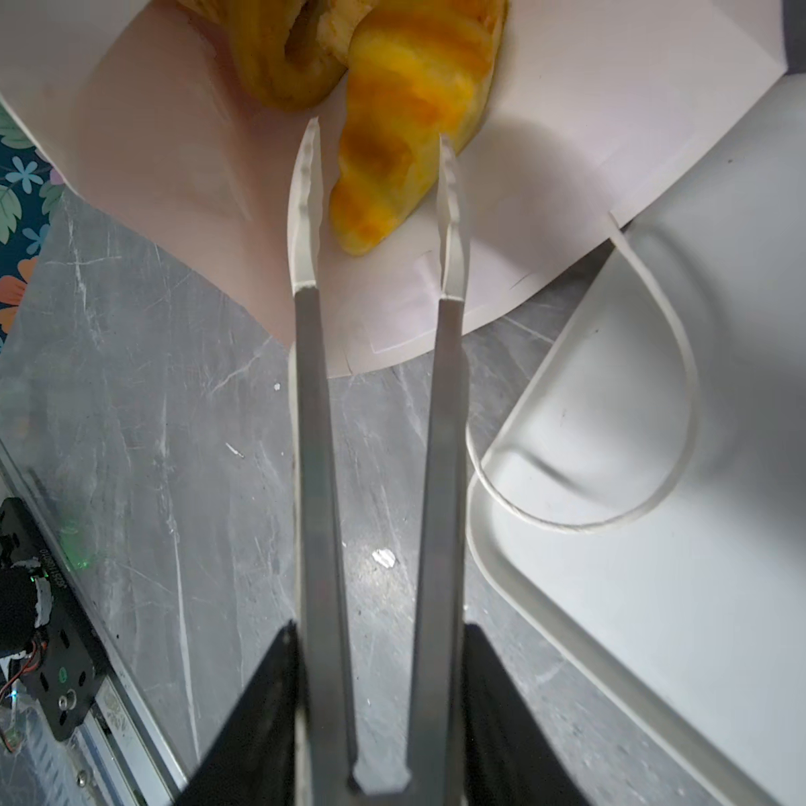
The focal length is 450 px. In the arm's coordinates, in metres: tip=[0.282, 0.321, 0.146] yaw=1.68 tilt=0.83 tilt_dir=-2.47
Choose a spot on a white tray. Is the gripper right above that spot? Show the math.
White tray: at (780, 619)
Spot straight below the gripper: (372, 647)
Offset right in the picture ≈ 0.089 m
Offset up in the picture ≈ -0.013 m, ignoring height (the point only appears above the landing spot because of the viewpoint)
Picture right, in the arm's axes = (cos(yaw), sin(yaw)) = (cos(1.68), sin(1.68)) = (-0.109, 0.994)
Picture up, in the arm's axes = (-sin(yaw), cos(yaw)) = (-0.994, -0.109)
Move = offset right * picture right + offset up * picture up = 0.089 * (-0.109, 0.994) + (-0.013) * (-0.994, -0.109) = (0.003, 0.090) m
New position = tip + move = (0.282, 0.321) + (0.003, 0.090) = (0.285, 0.411) m
Distance to move = sqrt(0.003^2 + 0.090^2) = 0.090 m
Lined up (within 0.02 m)? 0.090 >= 0.02, so no
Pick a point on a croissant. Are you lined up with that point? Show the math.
Croissant: at (426, 46)
Spot straight below the gripper: (372, 647)
Offset right in the picture ≈ -0.002 m
Offset up in the picture ≈ 0.183 m
Picture right, in the arm's axes = (cos(yaw), sin(yaw)) = (cos(1.68), sin(1.68)) = (-0.109, 0.994)
Picture up, in the arm's axes = (-sin(yaw), cos(yaw)) = (-0.994, -0.109)
Move = offset right * picture right + offset up * picture up = -0.002 * (-0.109, 0.994) + 0.183 * (-0.994, -0.109) = (-0.182, -0.022) m
New position = tip + move = (0.282, 0.321) + (-0.182, -0.022) = (0.100, 0.299) m
Distance to move = sqrt((-0.182)^2 + (-0.022)^2) = 0.183 m
Lined up (within 0.02 m)? 0.183 >= 0.02, so no
